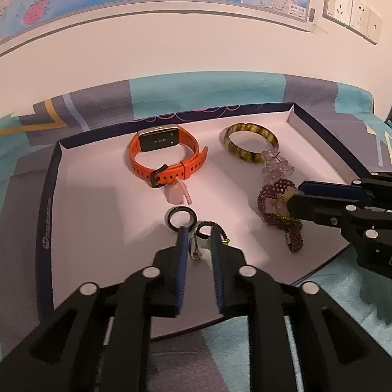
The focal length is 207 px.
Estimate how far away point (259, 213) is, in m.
0.16
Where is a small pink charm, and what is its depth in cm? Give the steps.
Pixel: (178, 193)
Endpoints: (172, 183), (180, 204)
Size in pixels = √((180 − 172)² + (204 − 183)²) = 22 px
Actual size ≈ 1.9 cm
Depth = focal length × actual size ÷ size in pixels = 207 × 1.9 ÷ 22 = 17.9 cm
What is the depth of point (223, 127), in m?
0.24
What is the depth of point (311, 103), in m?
0.35
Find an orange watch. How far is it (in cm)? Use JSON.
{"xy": [162, 154], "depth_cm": 20.6}
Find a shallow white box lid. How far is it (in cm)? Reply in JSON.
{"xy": [89, 198], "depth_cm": 16.0}
